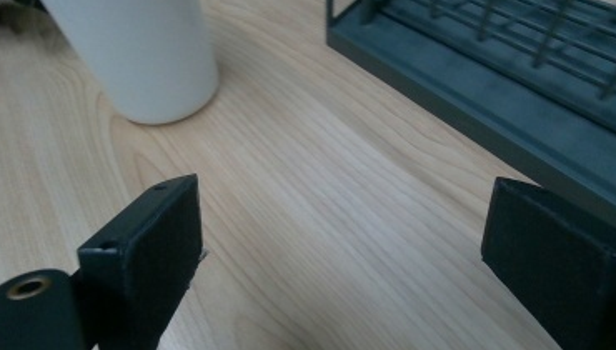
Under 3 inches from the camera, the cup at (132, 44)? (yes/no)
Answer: no
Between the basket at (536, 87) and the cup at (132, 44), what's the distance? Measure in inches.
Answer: 7.6
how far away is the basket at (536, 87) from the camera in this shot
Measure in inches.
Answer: 7.0
